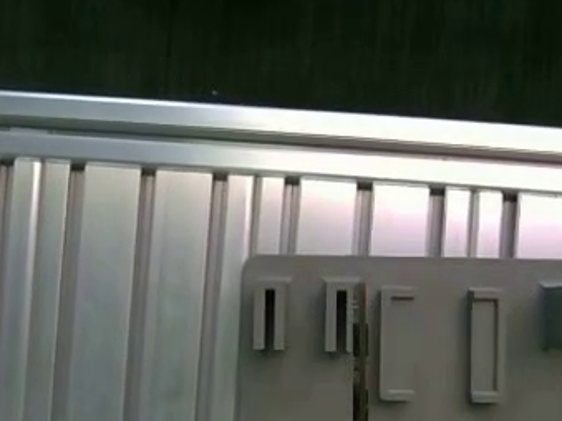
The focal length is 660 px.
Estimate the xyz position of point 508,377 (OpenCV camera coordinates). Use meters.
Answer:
(0.120, 0.088, 0.335)

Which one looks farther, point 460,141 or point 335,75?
point 335,75

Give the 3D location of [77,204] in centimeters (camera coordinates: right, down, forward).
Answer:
(-11.2, -0.2, 37.1)

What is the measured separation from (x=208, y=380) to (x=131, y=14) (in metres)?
1.019

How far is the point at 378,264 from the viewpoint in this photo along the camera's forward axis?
1.139ft

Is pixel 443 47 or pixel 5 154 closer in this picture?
pixel 5 154

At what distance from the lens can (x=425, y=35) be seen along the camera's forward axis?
1.193 metres

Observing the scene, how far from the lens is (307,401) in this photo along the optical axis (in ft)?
1.116

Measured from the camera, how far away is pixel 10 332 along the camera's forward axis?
1.180 ft

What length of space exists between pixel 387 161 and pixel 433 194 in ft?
0.103

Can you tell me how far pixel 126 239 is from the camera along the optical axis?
0.363m

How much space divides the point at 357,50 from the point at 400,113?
5.35 inches

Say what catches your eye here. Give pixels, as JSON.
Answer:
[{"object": "ram", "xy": [362, 410]}]

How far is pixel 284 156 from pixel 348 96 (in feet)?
2.776

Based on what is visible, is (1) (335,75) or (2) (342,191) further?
(1) (335,75)

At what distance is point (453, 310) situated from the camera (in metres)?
0.341

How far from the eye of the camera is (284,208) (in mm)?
363

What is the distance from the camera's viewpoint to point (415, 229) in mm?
355
